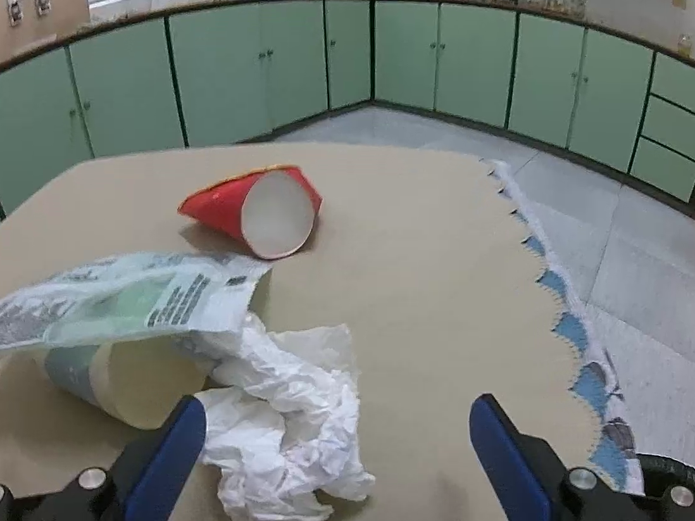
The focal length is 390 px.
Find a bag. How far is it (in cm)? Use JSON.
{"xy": [109, 309], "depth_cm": 13.2}
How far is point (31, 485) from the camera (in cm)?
12.0
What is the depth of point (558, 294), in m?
0.20
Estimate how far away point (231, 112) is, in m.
1.63
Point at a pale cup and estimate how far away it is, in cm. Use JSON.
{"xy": [128, 379], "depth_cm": 12.8}
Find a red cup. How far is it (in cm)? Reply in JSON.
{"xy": [254, 211], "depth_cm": 21.5}
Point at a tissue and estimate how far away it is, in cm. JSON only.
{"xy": [292, 423], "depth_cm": 11.9}
